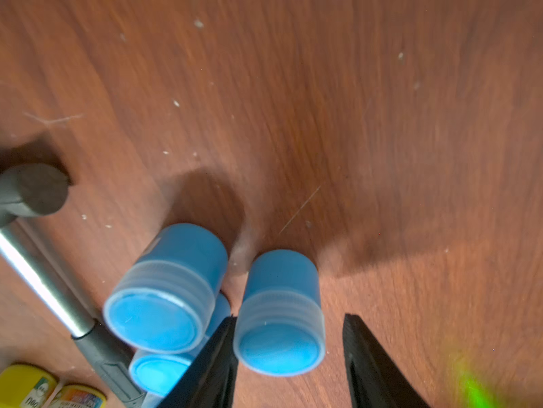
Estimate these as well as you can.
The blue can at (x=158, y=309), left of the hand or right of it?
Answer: left
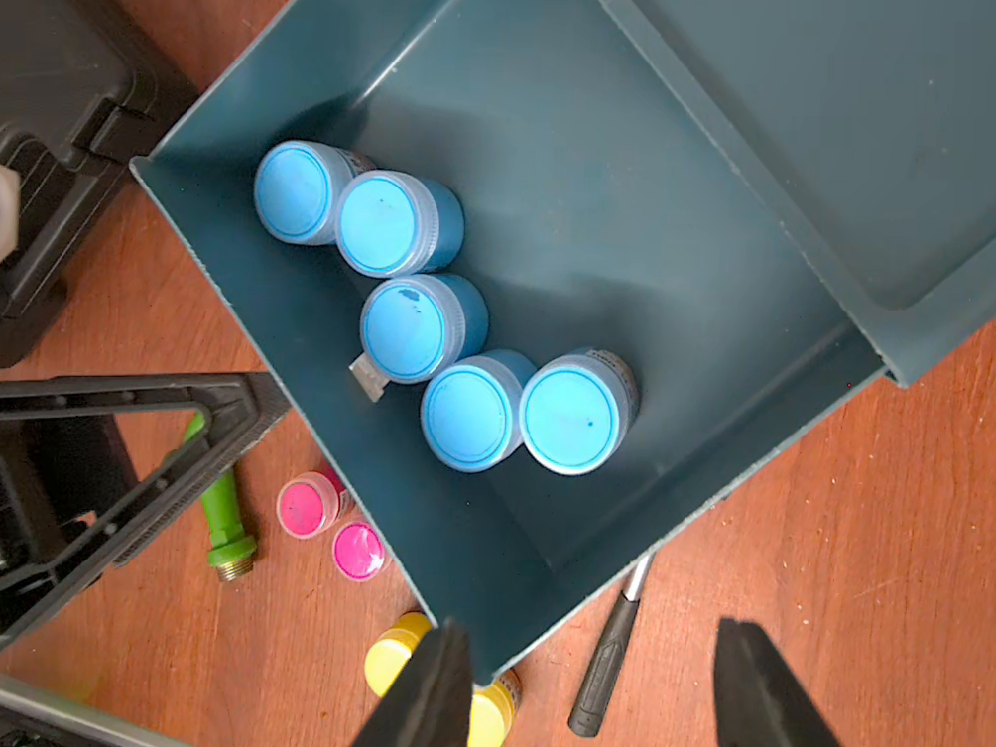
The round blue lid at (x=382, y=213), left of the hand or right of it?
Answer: left
